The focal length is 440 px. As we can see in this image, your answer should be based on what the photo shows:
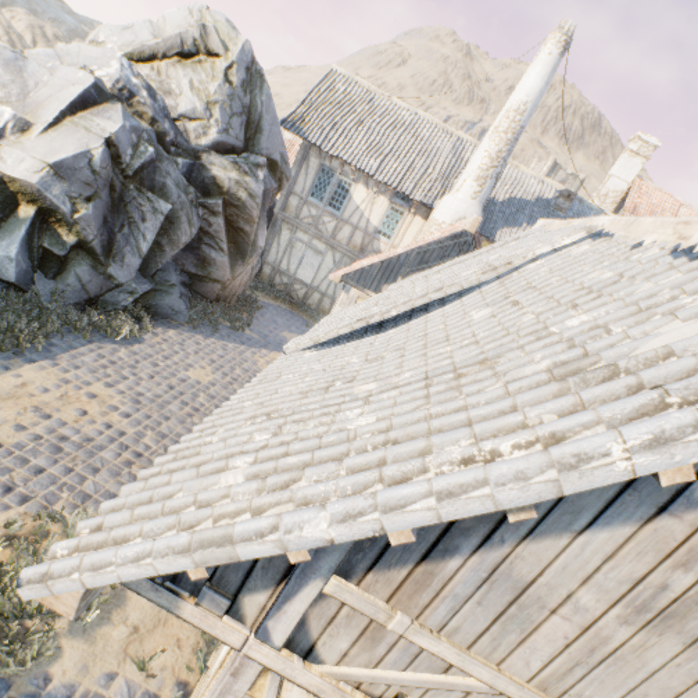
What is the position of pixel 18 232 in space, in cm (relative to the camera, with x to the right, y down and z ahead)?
(-695, -242, 927)

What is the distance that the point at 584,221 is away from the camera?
5.57m

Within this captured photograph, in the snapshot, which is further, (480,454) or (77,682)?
(77,682)

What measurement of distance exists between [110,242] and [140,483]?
31.4 ft

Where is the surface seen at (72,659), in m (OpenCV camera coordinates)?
(-2.82, 3.17, 4.16)

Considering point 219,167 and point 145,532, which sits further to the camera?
point 219,167

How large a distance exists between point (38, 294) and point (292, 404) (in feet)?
29.2

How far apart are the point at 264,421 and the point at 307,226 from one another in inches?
631

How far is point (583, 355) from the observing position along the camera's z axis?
221 centimetres

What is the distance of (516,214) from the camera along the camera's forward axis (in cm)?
1781

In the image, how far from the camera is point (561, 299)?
3274 millimetres

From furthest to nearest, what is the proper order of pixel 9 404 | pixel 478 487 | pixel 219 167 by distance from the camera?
1. pixel 219 167
2. pixel 9 404
3. pixel 478 487

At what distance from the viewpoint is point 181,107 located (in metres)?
12.4

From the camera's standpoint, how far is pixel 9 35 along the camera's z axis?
44.5 m

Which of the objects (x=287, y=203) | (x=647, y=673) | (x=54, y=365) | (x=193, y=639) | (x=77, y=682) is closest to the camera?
(x=647, y=673)

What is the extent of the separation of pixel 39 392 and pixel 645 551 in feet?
27.9

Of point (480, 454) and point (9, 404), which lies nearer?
point (480, 454)

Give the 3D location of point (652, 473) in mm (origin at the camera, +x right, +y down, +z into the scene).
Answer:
(942, 394, 1395)

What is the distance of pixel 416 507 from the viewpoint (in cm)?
148

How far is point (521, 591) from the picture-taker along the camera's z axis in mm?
1811

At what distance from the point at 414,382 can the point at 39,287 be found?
9.87m

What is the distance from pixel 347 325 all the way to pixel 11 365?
20.4 feet

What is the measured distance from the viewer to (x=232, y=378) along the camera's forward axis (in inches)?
429
